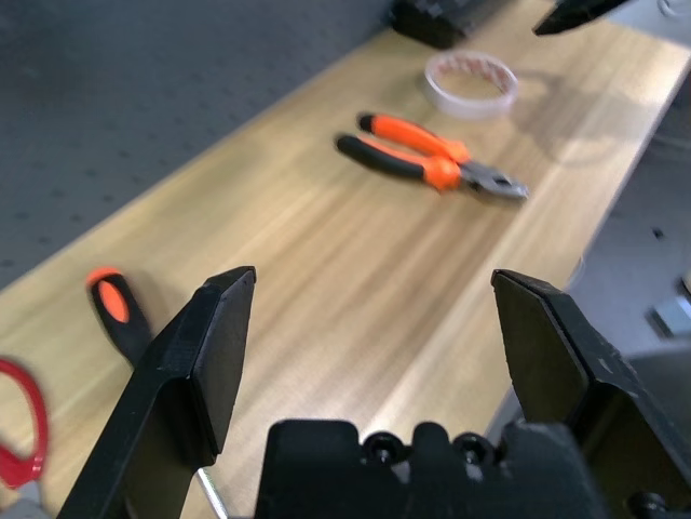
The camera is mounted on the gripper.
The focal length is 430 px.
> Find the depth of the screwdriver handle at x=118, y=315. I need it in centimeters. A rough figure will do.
24 centimeters
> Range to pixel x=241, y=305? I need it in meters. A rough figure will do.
0.12 meters
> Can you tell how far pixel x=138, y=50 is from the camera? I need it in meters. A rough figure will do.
0.26 meters
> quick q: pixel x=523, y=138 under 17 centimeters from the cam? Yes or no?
No
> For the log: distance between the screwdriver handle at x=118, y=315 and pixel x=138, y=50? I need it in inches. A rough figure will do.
6 inches
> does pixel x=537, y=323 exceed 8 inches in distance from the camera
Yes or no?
No
